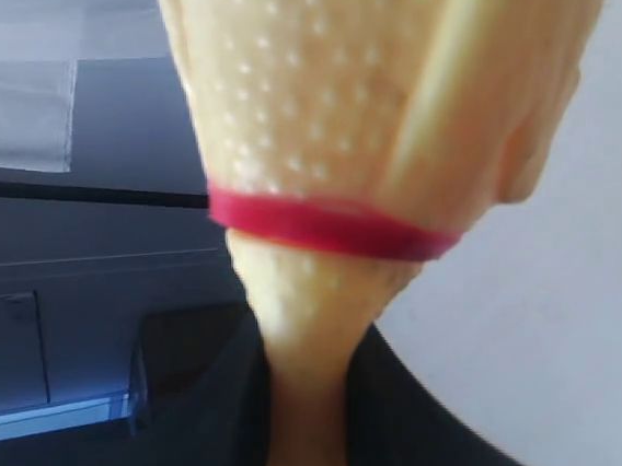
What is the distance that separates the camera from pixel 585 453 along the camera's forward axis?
15.44 inches

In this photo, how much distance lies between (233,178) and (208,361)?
1435mm

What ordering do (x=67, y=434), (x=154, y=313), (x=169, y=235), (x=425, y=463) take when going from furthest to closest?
(x=67, y=434) → (x=154, y=313) → (x=169, y=235) → (x=425, y=463)

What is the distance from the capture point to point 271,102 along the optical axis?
0.247 feet

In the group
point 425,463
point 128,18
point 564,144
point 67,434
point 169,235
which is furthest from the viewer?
point 67,434

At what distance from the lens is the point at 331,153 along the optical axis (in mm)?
76

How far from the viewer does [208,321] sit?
4.973 feet

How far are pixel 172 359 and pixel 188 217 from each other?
0.442m

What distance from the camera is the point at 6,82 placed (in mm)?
605

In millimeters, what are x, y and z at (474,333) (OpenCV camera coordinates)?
(146, 89, 491)

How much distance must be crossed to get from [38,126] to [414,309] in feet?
1.589

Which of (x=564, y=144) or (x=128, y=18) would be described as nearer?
(x=564, y=144)

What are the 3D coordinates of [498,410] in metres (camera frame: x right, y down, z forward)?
(0.158, 0.150, 0.469)

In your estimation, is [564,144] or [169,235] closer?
[564,144]

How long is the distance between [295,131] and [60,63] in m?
0.644

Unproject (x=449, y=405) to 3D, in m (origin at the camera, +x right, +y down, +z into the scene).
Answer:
(0.132, 0.165, 0.530)

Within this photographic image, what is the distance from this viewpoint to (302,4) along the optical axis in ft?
0.228

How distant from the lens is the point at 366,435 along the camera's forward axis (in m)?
0.084

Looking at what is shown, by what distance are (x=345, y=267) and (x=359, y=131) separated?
2.1 cm

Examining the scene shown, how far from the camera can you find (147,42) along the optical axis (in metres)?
0.639

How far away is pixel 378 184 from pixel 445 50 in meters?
0.020

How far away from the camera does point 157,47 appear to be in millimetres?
653

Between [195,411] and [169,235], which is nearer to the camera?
[195,411]
